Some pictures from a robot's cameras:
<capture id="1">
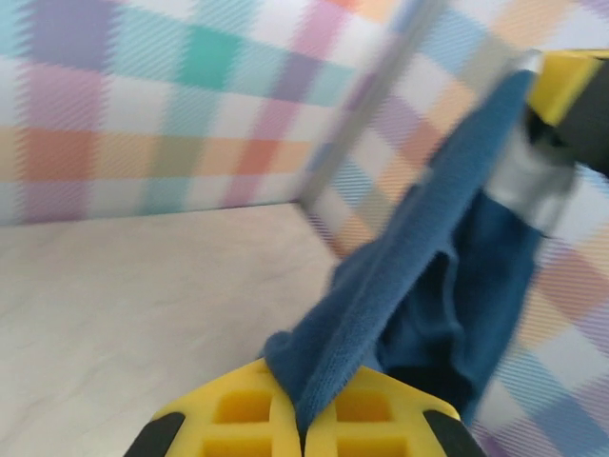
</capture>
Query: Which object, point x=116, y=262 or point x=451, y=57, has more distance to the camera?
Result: Point x=451, y=57
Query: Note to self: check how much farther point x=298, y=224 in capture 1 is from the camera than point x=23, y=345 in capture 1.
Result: About 0.43 m
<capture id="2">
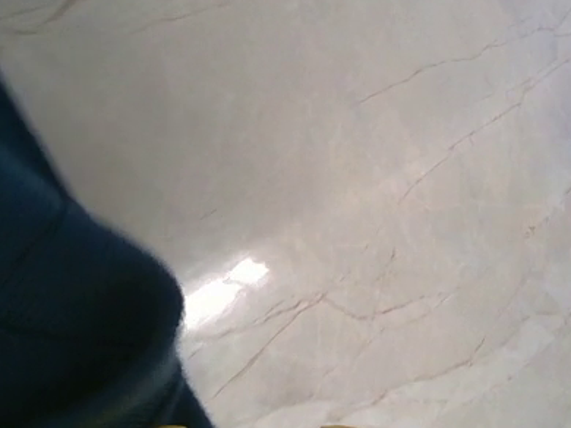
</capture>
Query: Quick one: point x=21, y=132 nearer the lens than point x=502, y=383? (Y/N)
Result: Y
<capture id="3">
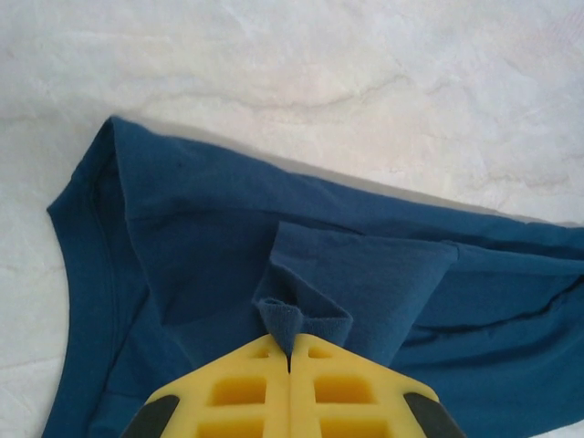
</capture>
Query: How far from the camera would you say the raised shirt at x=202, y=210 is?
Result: About 0.23 m
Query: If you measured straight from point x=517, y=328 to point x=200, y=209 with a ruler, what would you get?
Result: About 0.32 m
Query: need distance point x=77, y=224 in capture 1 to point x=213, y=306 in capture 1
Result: About 0.25 m
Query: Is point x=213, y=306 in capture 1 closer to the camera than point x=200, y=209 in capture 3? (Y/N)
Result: N
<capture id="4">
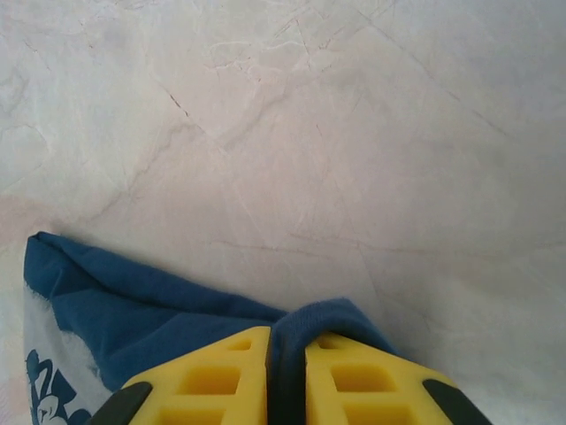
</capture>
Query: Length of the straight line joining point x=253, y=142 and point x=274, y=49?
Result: About 0.04 m
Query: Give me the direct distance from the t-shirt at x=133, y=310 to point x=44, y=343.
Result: About 0.10 m
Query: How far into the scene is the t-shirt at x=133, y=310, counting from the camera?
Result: About 0.19 m
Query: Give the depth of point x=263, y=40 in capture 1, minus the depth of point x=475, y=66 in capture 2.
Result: 0.41 m
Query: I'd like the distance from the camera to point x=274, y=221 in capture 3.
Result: About 0.26 m
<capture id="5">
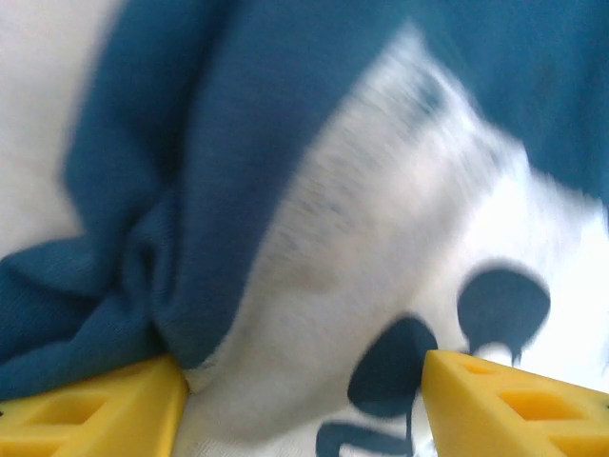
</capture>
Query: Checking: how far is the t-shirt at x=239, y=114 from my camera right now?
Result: About 0.08 m
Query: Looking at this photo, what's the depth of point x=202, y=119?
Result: About 0.08 m
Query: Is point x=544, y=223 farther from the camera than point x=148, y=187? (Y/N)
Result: Y
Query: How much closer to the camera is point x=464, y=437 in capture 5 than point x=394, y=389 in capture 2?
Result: 0.09 m
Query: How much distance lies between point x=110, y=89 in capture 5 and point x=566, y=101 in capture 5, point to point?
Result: About 0.12 m
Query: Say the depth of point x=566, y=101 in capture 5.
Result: About 0.11 m
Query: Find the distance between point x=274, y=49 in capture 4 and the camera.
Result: About 0.14 m
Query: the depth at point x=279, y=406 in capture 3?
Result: About 0.06 m
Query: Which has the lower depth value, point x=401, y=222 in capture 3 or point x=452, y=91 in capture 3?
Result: Point x=401, y=222 in capture 3
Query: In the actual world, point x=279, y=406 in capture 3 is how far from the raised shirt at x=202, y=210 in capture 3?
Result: About 0.19 m
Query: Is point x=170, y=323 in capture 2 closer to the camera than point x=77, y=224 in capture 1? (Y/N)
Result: Y
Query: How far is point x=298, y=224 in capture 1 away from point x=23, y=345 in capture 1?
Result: About 0.57 m
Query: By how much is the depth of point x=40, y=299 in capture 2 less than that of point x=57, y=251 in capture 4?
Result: 0.15 m
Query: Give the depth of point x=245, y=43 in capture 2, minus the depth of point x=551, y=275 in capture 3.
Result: -0.26 m
